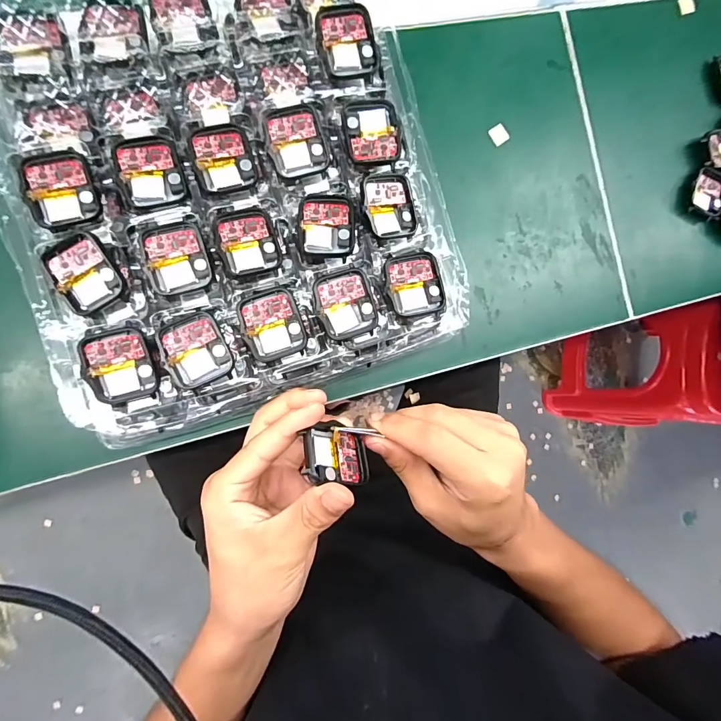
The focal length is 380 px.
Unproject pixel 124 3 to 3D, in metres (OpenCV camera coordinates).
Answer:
(-0.148, -0.224, 0.242)

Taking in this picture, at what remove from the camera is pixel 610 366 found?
3.988 ft

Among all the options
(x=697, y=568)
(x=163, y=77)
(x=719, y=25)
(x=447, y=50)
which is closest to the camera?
(x=163, y=77)

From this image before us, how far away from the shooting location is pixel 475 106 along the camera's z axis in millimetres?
346

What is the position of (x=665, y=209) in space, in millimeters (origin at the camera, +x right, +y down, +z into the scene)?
(298, -148, 377)

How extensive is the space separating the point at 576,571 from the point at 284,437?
25.7 centimetres

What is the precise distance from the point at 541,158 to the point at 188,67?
0.974 ft

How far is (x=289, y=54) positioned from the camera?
0.859 feet

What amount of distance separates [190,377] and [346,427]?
0.335 feet

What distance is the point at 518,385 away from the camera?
3.767ft

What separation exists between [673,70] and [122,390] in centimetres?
57.2

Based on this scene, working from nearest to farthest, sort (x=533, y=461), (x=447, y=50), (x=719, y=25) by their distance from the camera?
(x=447, y=50), (x=719, y=25), (x=533, y=461)

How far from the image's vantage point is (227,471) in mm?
224

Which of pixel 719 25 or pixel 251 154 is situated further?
pixel 719 25

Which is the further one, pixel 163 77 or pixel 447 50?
pixel 447 50

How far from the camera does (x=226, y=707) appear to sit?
25.1 centimetres

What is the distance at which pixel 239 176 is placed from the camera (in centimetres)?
25.3

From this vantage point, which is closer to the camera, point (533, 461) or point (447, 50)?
point (447, 50)

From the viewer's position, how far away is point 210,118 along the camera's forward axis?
25.7 centimetres

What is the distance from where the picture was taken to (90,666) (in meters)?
0.923

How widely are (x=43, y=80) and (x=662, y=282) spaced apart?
0.514 meters

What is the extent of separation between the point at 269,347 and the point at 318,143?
139mm

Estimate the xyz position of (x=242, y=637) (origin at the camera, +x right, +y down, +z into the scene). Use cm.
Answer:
(-6.7, 15.7, 21.8)
